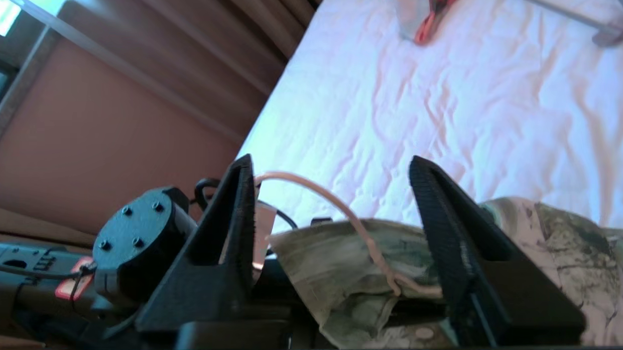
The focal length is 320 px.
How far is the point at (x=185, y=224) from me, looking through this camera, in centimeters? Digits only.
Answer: 22.8
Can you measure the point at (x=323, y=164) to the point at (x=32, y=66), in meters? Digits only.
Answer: 1.244
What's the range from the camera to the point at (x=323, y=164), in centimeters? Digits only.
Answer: 78.4
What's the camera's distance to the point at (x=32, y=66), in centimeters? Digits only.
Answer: 121.7
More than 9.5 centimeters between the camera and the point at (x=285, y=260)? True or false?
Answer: true
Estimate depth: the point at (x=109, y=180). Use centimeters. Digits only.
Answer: 148.6
